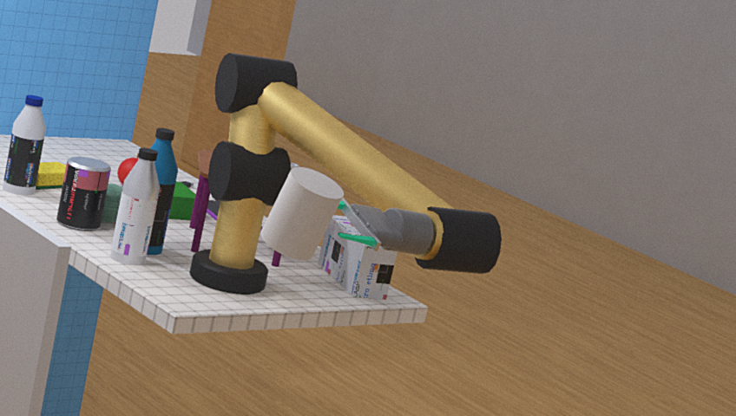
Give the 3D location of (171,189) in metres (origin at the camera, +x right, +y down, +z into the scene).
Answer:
(-0.320, -0.030, 2.851)

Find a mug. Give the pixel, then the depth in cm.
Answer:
[301,213], 243.8 cm

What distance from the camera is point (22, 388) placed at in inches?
97.82

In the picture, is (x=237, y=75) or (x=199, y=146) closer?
(x=237, y=75)

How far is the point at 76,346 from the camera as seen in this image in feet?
12.164

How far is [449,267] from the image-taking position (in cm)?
262.8

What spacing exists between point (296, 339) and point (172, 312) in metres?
2.006

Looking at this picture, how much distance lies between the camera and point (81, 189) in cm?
289.0

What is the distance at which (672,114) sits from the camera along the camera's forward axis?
248.58 inches

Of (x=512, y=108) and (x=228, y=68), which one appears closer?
(x=228, y=68)

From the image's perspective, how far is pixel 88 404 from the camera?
3.858 metres

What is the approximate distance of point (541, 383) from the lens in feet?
15.393

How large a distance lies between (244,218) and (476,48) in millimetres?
4370

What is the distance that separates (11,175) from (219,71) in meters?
0.479

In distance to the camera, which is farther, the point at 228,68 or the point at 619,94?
the point at 619,94

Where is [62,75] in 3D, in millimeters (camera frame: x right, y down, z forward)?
(-605, -262, 3471)

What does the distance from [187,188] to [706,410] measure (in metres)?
2.122

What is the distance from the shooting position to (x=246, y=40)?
234.77 inches
